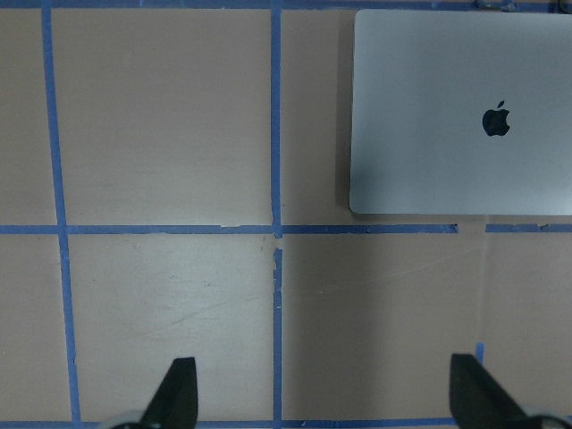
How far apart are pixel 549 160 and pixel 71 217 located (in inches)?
20.97

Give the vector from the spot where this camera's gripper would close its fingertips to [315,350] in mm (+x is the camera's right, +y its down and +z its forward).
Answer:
(19, 103, 328)

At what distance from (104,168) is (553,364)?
1.880ft

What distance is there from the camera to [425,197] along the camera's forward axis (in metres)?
0.46

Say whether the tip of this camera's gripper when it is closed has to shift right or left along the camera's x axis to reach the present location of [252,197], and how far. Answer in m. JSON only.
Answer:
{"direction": "left", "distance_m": 0.054}

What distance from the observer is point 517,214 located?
0.46 m

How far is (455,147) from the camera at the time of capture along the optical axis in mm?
449

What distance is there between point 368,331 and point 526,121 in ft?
0.96

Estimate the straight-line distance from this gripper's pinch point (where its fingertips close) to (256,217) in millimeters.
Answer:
312

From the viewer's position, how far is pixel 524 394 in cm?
50.2

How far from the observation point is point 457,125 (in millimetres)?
446

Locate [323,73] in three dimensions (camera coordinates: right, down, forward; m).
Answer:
(0.035, -0.150, 0.443)

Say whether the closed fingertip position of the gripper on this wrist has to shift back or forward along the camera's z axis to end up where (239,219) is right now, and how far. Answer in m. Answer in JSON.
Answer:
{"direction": "forward", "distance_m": 0.304}

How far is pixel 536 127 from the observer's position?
1.468ft

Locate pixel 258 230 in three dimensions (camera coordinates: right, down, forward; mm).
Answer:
(-35, 18, 466)

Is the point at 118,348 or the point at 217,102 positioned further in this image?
the point at 118,348

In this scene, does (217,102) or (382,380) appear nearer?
(217,102)

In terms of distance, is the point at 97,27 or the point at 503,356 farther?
the point at 503,356

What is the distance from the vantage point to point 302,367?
0.49 meters

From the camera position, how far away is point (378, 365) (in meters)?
0.49

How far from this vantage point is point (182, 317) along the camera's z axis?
18.88 inches

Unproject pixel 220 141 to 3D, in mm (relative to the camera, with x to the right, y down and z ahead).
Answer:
(-76, -79, 451)

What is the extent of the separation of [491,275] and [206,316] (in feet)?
1.10

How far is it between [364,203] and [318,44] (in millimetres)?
177

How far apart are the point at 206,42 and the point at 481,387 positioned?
0.42 metres
